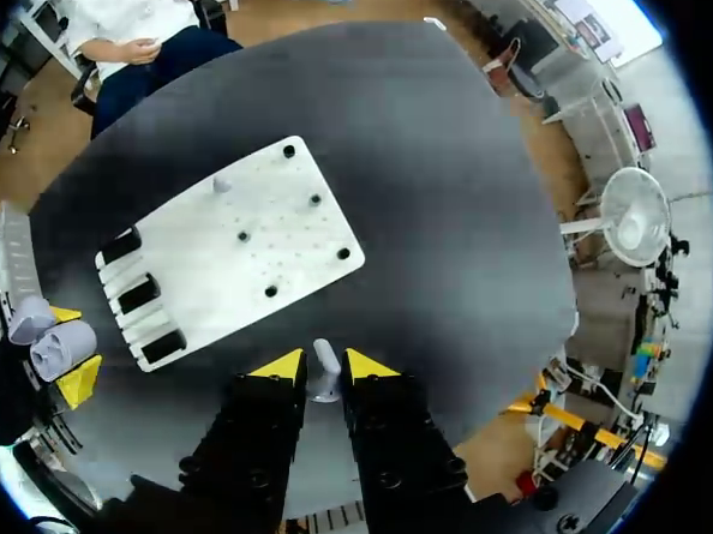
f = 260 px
**Question:** For this image, determine the depth of point <454, 111>. Report lengths in cm.
**Answer:** 30.2

**Question:** How far is point <207, 351> from me, looking through this camera (cm)?
**Answer:** 22.9

**Question:** Depth to point <319, 180>, please. Report lengths in cm.
**Answer:** 25.2

**Question:** What is the distance between the camera and point <201, 357> (cm)?
**Answer:** 22.7

**Question:** How far is point <209, 243> from where the picture was taken (cm)?
**Answer:** 22.5

**Question:** Could you estimate how far point <319, 259> is from the camera (cm)?
**Answer:** 25.2

**Question:** what is distance between point <207, 351> and point <209, 243>
Report lengths in cm.
**Answer:** 11.7

